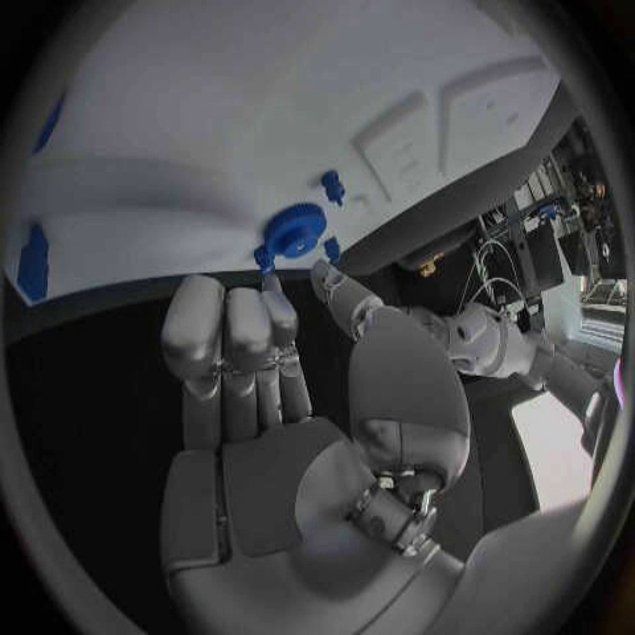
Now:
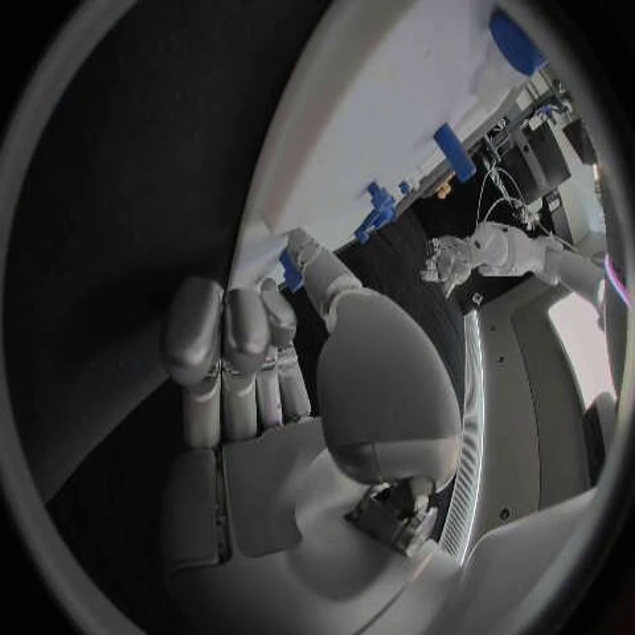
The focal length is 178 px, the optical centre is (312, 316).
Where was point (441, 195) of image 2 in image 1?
[424, 273]
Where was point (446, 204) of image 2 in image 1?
[428, 283]
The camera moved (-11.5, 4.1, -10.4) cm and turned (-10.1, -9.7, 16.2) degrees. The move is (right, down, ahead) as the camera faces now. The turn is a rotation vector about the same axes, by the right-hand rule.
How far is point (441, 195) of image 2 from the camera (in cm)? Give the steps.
Same point in image 1: (424, 273)
Lens distortion: too large to triangulate
Depth ~ 149.6 cm
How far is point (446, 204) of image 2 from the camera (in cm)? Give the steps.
Same point in image 1: (428, 283)
Lens distortion: too large to triangulate
Depth ~ 198.8 cm
